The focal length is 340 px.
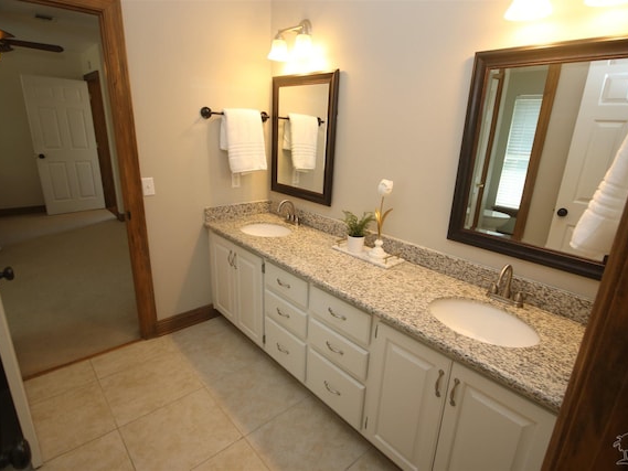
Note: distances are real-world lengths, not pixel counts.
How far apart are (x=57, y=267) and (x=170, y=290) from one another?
6.29 feet

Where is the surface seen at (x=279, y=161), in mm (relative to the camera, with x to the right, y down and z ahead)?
(-256, -560, 2564)

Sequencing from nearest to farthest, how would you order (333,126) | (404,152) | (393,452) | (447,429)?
(447,429) < (393,452) < (404,152) < (333,126)

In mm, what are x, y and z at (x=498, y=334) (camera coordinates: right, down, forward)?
(766, 412, 1385)

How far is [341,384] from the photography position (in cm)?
162

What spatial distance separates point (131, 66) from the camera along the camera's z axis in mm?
1952

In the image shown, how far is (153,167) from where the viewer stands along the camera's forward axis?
2.15m

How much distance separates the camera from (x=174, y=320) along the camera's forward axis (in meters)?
2.50

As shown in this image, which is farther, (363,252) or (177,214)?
(177,214)

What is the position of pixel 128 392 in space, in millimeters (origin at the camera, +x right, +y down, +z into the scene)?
(-1050, 889, 1947)

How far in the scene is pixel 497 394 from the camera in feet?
3.42

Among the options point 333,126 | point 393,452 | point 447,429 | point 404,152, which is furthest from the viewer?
point 333,126

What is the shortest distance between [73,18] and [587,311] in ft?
15.3

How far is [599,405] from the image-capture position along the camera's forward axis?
18.8 inches

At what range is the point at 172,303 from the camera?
8.13 feet

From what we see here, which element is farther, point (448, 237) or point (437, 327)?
point (448, 237)

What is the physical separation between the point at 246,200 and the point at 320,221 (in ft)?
2.16

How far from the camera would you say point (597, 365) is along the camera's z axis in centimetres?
47

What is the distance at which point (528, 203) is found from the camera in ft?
4.55

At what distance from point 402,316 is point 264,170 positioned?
171cm

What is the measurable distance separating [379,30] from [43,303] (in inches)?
127

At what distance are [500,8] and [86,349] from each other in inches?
118

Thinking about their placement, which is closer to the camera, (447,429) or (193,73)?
(447,429)
